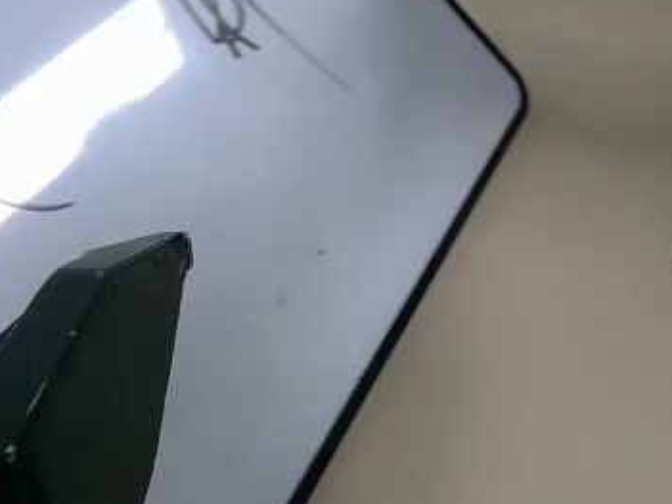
Which is farther away in this picture, the point at (456,175) or the point at (14,391)? Answer: the point at (456,175)
How far is it from the point at (22,411) over to the point at (100,384)? Answer: 0.010 m
how far away is the point at (22,411) from the camera in this shot Answer: 0.065 m
Estimate depth: the point at (37,497). Answer: 0.067 m
Tell me: the point at (184,171) or the point at (364,171), which is nearer the camera? Answer: the point at (184,171)
Give an estimate of the distance between the point at (37,497) and the point at (456,175). Answer: 0.234 m
